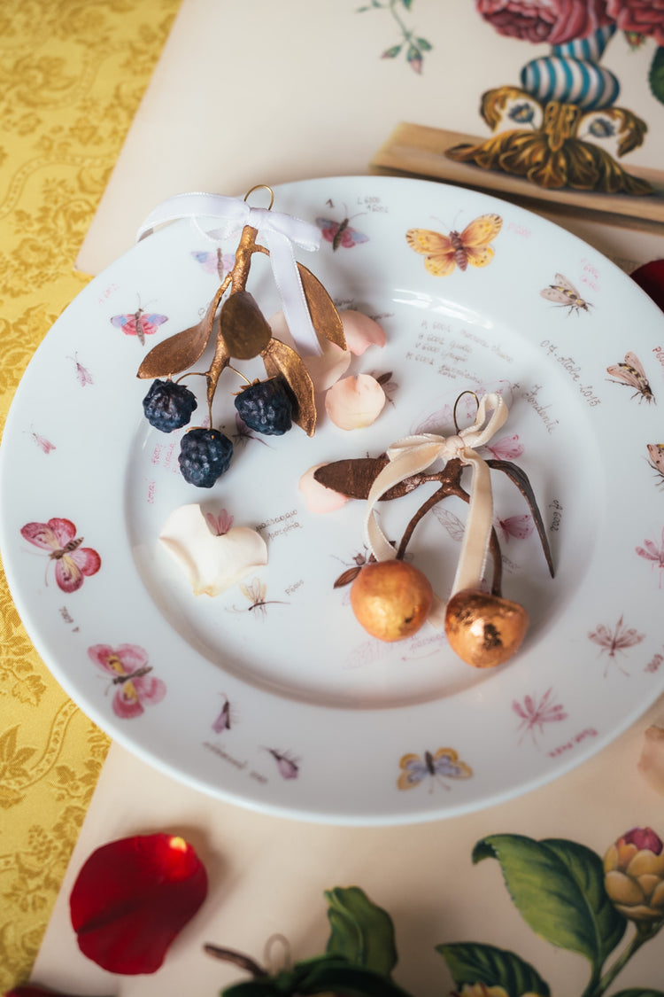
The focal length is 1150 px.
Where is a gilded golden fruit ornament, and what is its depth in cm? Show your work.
Pixel: (484, 627)
Endpoints: (445, 611), (521, 642)
Apparent size = √((521 − 445)² + (642 − 611)²) = 82 px
True size ≈ 2.9 cm
Distance from the camera = focal length × true size / apparent size = 1150 × 2.9 / 82 = 40.7 cm
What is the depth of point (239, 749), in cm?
40.1
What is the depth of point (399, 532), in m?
0.45
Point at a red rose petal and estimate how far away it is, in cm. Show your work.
Pixel: (135, 900)
Endpoints: (90, 958), (182, 839)
Apparent size = √((182 − 90)² + (958 − 839)²) = 150 px
True size ≈ 5.2 cm
Distance from the camera = focal length × true size / apparent size = 1150 × 5.2 / 150 = 39.9 cm
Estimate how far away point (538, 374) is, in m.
0.47
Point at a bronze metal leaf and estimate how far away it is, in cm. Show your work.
Pixel: (529, 500)
Endpoints: (506, 461), (553, 576)
Apparent size = √((553 − 506)² + (576 − 461)²) = 124 px
True size ≈ 4.7 cm
Distance from the camera = focal length × true size / apparent size = 1150 × 4.7 / 124 = 43.6 cm
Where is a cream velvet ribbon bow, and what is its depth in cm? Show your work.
Pixel: (479, 492)
Endpoints: (429, 621), (485, 396)
Apparent size = √((485 − 429)² + (621 − 396)²) = 232 px
True size ≈ 8.8 cm
Distance from the camera = focal length × true size / apparent size = 1150 × 8.8 / 232 = 43.6 cm
